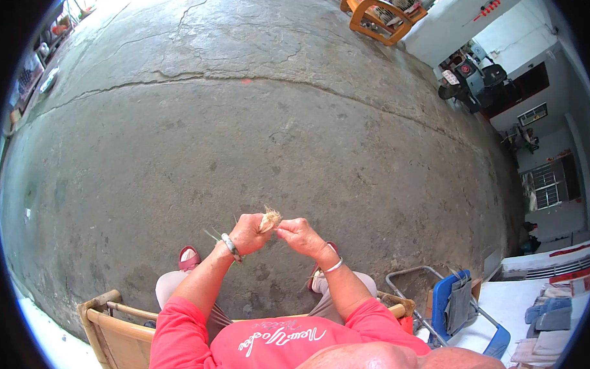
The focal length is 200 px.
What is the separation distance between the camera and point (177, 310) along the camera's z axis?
0.255m

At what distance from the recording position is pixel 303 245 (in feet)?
1.337

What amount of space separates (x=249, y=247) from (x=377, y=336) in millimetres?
299

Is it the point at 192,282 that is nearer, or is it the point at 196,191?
the point at 192,282

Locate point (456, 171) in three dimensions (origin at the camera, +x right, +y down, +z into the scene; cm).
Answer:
(156.1, -14.0, 146.4)

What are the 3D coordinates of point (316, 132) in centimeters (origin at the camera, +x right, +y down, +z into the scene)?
(11.6, -28.6, 106.3)

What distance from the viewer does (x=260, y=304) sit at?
764 mm

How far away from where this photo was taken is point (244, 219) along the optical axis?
40.7 centimetres

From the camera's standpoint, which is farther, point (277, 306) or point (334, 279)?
point (277, 306)

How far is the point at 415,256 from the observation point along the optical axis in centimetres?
105.4

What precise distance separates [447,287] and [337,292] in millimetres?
696

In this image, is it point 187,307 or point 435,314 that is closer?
point 187,307

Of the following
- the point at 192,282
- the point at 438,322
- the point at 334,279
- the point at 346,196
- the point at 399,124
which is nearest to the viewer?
the point at 192,282

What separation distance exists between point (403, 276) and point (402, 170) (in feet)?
2.255

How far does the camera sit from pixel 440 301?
0.592 m

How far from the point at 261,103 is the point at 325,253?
0.888 meters

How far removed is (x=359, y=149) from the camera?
1.126 m

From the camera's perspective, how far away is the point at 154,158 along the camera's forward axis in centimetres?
77.1

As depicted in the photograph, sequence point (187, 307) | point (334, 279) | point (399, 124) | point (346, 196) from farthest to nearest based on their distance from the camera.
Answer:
point (399, 124)
point (346, 196)
point (334, 279)
point (187, 307)

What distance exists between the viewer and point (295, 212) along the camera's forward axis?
91.5 centimetres

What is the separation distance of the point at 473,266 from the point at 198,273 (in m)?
2.351

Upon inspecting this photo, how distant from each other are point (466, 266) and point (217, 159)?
7.217ft

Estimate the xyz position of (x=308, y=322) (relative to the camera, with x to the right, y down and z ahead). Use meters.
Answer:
(0.022, 0.255, 0.304)
